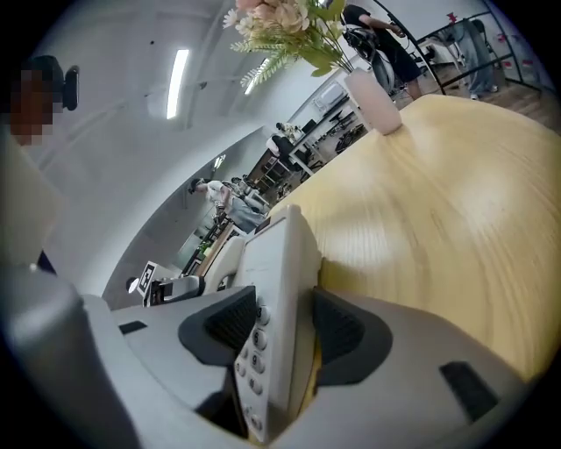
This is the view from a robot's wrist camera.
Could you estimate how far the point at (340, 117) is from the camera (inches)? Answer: 154.4 inches
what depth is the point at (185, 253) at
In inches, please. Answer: 259.5 inches
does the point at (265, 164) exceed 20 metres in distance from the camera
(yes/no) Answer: No
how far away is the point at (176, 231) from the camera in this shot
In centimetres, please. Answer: 593.3 centimetres
